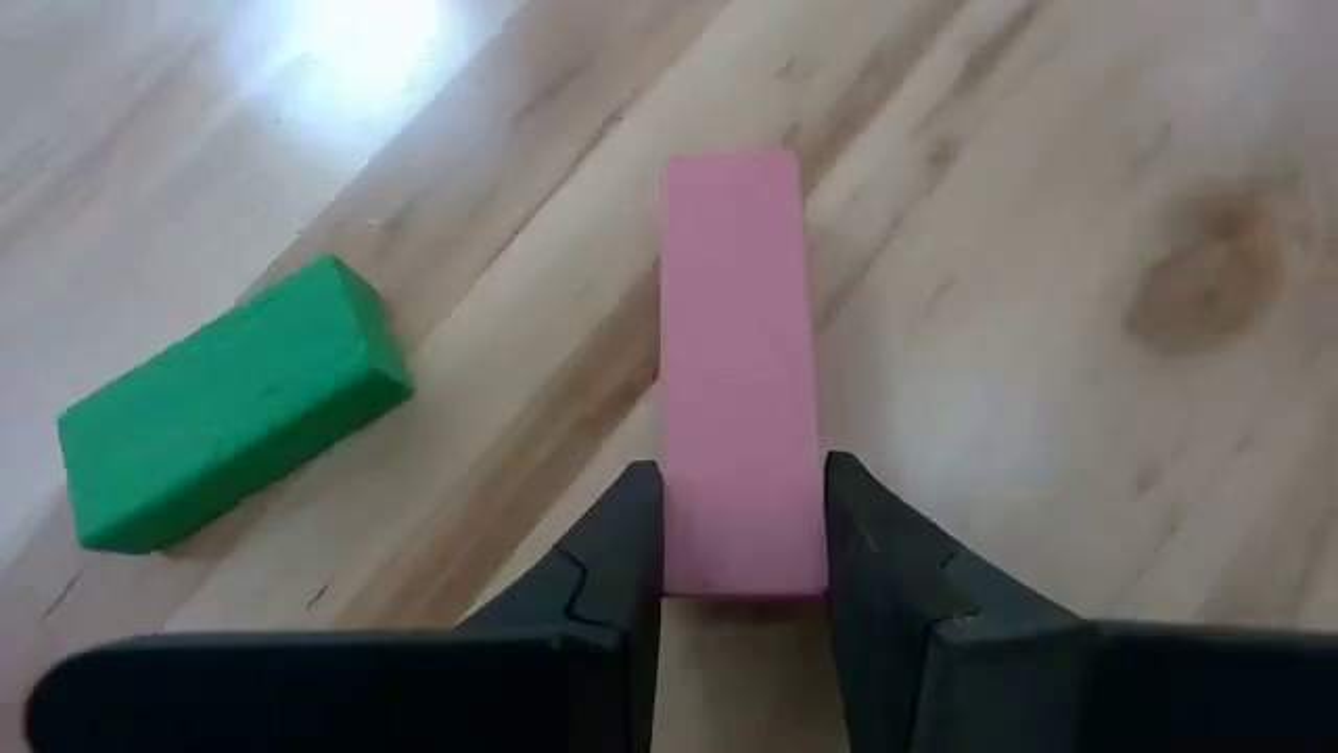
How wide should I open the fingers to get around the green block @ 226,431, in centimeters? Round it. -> approx. 3 centimeters
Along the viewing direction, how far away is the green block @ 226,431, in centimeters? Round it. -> approx. 11 centimeters
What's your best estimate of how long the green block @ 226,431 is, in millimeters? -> approx. 61 millimeters
